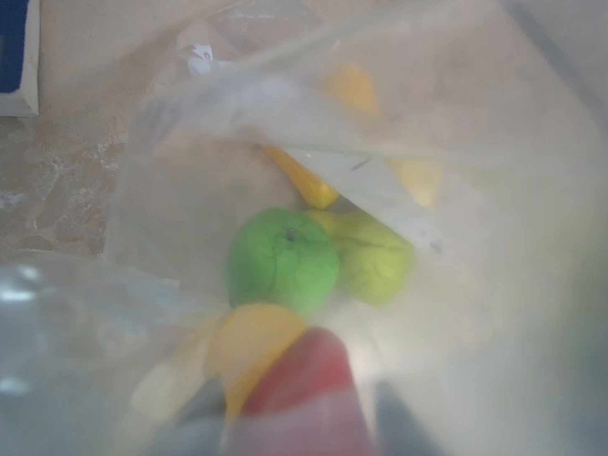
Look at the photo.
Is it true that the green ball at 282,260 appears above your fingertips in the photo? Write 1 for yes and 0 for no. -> 1
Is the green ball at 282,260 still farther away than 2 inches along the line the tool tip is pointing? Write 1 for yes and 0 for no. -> 1
